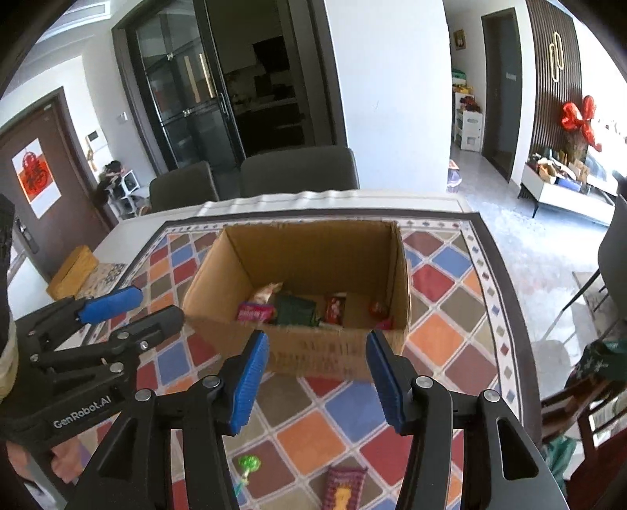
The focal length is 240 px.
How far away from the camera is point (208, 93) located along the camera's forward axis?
1.17m

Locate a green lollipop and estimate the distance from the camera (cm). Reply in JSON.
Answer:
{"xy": [248, 465], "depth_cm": 20.9}

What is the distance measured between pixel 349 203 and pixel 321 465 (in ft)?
1.80

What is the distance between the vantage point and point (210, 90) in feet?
3.76

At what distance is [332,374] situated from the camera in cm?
26.9

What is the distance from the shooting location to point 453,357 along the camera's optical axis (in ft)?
0.93

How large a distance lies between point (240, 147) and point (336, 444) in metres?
1.67

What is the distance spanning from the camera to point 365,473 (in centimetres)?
19.9

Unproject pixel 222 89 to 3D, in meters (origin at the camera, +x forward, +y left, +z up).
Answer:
(1.118, 0.593, 1.137)

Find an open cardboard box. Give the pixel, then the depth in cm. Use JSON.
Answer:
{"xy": [333, 353], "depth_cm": 21.6}

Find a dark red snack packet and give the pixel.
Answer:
(345, 487)

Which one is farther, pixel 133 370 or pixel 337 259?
pixel 337 259

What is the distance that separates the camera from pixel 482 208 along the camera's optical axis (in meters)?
1.67

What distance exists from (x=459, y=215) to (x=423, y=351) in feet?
1.20

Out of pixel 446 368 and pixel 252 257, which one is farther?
pixel 252 257

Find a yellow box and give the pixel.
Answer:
(72, 271)

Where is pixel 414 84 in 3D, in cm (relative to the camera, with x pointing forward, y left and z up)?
(87.0, -48.7, 93.0)

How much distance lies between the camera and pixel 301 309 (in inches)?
12.99

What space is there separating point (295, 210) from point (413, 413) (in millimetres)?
583

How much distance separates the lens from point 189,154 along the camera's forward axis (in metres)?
1.55

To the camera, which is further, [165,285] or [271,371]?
[165,285]
